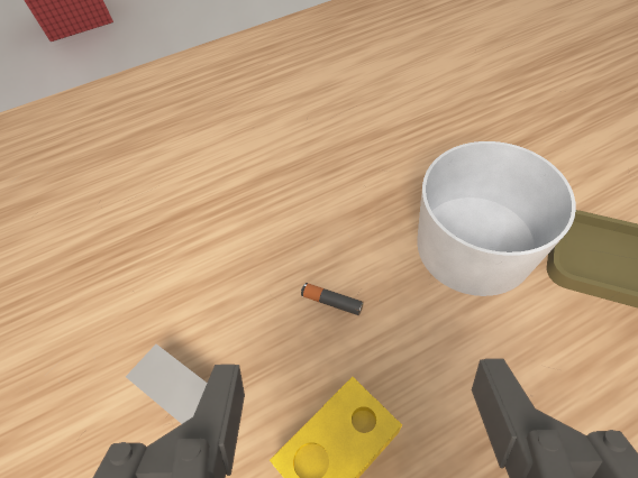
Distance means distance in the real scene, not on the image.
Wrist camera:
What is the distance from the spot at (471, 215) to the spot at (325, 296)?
13 centimeters.
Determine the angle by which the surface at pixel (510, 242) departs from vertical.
90 degrees.
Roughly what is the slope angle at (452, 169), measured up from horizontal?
86 degrees.
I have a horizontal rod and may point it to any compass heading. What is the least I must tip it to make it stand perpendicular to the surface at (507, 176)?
4 degrees.
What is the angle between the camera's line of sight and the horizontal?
55 degrees.
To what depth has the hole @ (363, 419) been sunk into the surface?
1 centimeter.
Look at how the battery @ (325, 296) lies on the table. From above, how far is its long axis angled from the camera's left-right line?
23 degrees.
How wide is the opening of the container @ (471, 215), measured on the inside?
9 centimeters.
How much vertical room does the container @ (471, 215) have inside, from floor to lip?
5 centimeters.
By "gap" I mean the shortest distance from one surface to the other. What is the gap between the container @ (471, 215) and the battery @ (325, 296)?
6 centimeters.
